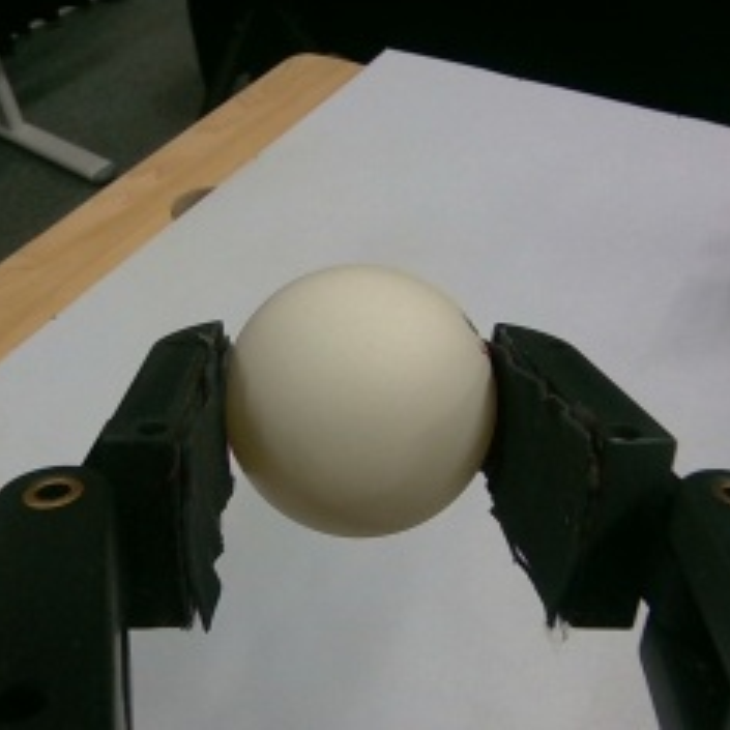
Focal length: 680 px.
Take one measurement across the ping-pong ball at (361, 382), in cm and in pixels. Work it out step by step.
Actual span: about 4.0 cm
Opposite edges: (361, 265), (361, 535)
Apparent span = 535 - 265 = 270 px
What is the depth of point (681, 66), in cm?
81.7
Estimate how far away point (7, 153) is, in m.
1.702
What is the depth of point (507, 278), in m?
0.404
